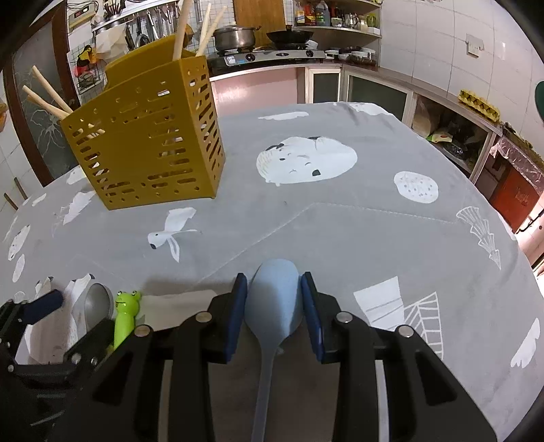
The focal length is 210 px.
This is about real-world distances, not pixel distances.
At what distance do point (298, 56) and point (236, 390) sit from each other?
1426 mm

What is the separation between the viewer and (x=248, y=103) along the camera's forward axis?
1.046 m

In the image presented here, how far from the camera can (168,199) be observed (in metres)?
0.194

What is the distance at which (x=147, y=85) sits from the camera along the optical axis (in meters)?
0.110

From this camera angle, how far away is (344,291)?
12.4 cm

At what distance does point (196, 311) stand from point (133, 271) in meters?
0.070

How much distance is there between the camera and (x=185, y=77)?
0.375 feet

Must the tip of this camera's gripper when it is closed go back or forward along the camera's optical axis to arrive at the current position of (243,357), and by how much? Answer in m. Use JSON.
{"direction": "back", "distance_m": 0.028}

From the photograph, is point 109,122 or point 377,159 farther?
point 377,159

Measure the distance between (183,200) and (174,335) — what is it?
155 millimetres

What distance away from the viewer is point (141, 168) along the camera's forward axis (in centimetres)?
16.4

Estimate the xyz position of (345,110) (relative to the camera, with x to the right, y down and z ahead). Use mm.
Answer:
(129, -200, 319)

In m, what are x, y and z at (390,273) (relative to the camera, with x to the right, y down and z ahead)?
(0.082, 0.035, 0.127)

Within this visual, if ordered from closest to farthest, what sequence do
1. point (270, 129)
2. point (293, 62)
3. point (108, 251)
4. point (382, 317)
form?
1. point (382, 317)
2. point (108, 251)
3. point (270, 129)
4. point (293, 62)

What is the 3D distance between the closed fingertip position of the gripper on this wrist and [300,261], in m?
0.024

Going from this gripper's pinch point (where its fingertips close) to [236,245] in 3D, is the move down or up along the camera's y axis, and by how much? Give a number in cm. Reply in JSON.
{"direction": "up", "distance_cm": 2.0}

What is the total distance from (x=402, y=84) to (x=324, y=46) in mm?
1059

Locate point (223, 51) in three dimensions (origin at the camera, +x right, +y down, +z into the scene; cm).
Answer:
(-28.9, -100.2, 89.3)

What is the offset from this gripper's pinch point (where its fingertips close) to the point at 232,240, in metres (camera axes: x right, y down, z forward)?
(-0.032, -0.023, 0.028)

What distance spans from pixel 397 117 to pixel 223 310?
1.359 meters

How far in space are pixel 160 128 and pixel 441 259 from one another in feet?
0.819

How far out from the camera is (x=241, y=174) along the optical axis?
211 mm

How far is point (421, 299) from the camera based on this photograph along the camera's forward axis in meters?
0.110

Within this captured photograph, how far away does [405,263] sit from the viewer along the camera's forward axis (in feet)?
0.427

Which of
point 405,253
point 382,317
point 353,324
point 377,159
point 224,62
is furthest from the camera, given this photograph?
point 224,62

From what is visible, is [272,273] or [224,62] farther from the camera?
[224,62]
